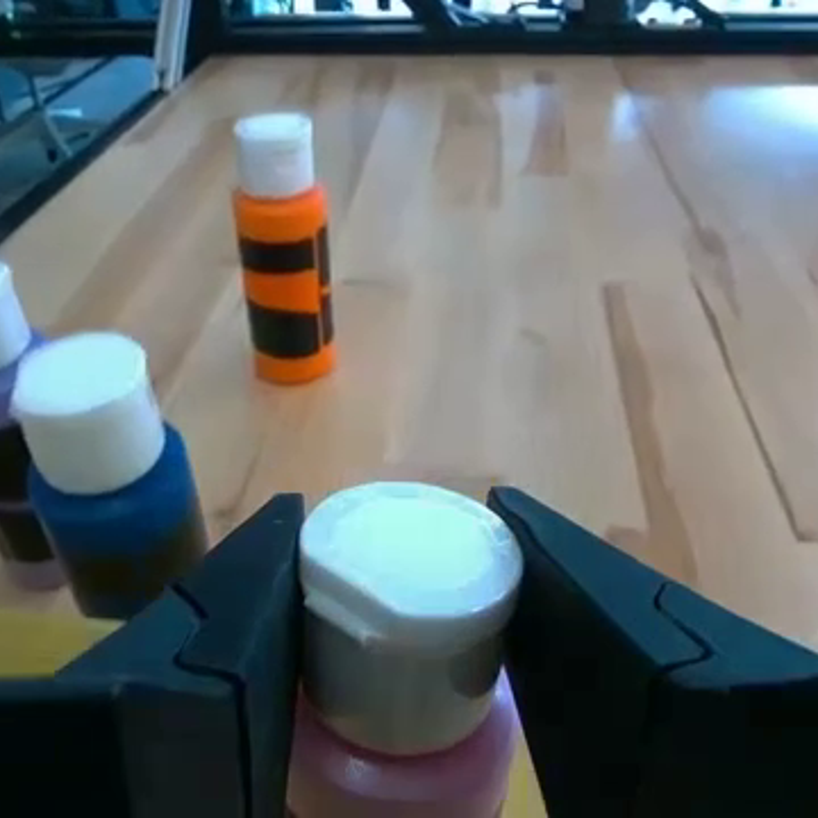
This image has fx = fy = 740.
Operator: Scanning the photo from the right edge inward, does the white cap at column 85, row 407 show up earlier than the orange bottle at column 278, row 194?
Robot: no
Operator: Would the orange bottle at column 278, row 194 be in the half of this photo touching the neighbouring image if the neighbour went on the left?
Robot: yes
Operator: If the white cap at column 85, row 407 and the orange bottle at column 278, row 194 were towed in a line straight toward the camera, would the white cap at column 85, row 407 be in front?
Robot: yes
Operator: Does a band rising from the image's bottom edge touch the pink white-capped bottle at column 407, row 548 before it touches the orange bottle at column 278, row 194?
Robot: yes
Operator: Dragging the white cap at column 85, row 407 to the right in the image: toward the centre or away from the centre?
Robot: toward the centre
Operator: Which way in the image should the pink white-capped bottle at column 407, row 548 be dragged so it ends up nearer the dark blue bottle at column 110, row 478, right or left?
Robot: left
